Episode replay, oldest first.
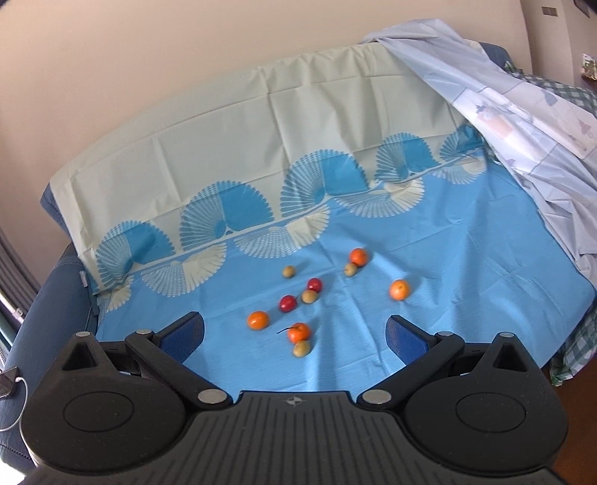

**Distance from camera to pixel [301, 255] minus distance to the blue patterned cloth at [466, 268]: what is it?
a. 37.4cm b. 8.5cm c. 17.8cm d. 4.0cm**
c

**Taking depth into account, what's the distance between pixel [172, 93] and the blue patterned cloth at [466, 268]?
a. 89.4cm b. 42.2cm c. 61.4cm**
a

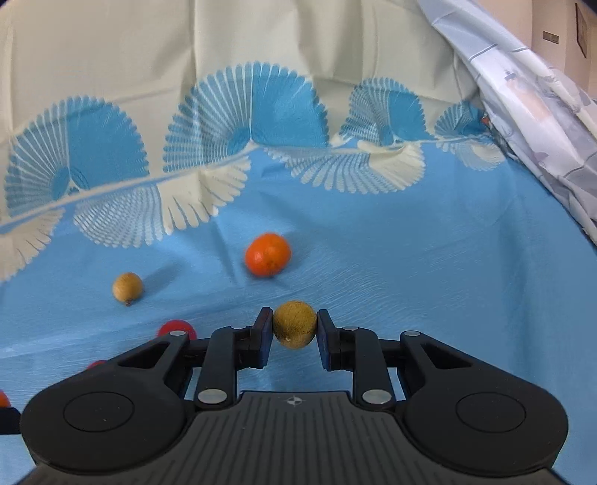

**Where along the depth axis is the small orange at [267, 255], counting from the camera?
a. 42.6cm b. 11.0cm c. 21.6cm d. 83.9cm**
c

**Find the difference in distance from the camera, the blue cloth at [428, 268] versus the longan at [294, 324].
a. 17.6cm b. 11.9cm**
b

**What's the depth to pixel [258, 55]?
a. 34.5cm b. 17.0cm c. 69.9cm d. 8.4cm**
a

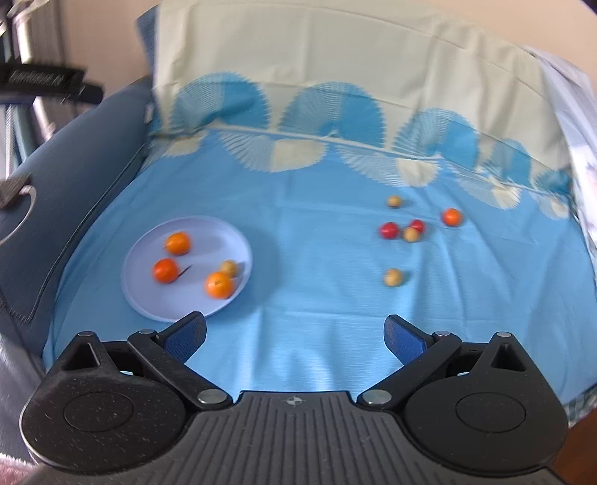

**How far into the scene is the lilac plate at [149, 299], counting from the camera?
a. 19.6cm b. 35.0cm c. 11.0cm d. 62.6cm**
b

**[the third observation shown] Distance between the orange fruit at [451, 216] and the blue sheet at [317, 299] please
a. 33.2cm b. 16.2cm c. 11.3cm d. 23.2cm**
a

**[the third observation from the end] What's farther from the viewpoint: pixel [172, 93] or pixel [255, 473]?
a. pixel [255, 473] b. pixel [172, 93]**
b

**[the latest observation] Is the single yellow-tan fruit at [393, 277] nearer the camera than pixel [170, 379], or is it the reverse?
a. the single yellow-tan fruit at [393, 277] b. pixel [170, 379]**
b

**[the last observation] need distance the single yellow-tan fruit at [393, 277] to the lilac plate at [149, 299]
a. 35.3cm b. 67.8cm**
a

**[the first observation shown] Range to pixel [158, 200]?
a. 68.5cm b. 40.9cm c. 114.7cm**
a

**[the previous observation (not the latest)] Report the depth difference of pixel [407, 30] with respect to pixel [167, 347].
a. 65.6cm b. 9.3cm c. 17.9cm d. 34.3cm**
d

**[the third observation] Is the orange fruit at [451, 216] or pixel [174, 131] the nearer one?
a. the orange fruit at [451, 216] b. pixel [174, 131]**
a

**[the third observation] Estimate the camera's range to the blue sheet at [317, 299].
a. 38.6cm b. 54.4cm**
a

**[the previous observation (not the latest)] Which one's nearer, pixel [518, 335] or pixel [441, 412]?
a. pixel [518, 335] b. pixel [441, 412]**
b

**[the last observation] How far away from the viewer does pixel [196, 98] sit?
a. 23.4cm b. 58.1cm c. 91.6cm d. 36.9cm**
b

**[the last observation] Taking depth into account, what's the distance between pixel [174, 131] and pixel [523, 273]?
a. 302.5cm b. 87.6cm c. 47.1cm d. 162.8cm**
b

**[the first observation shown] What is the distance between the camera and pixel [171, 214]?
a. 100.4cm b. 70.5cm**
b

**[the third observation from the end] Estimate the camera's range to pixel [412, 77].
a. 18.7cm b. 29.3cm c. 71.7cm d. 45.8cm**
c

